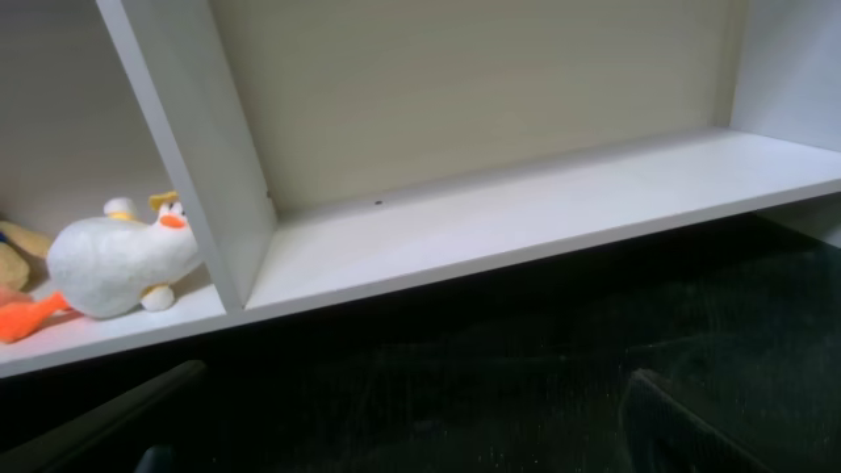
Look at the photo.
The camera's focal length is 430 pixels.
Would the white divider seen at [199, 158] get closer to the centre if the camera's view shifted right? Format: JSON
Answer:
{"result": "no"}
Is the white duck plush seen at [125, 256] more or less of a hazard to an arm working on the right side of the view than to one on the left? Format: JSON
Answer:
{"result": "less"}
